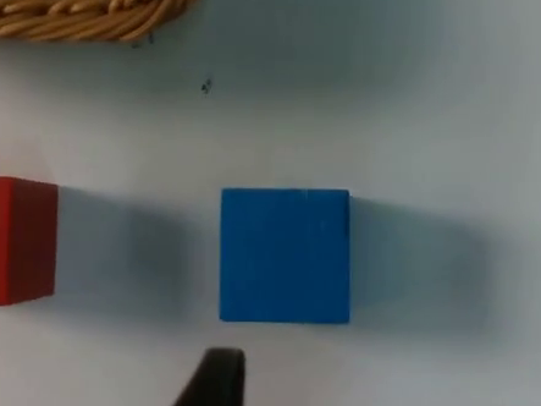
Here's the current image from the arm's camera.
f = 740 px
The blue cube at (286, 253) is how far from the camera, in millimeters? ~278 mm
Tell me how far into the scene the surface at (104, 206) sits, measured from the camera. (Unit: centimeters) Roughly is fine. ~33 cm
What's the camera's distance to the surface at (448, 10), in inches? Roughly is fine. ~13 in
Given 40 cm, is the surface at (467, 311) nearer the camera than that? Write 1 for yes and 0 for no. 1
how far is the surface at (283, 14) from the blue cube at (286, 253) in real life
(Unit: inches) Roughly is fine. ~5 in
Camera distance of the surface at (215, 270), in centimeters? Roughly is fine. ~33 cm
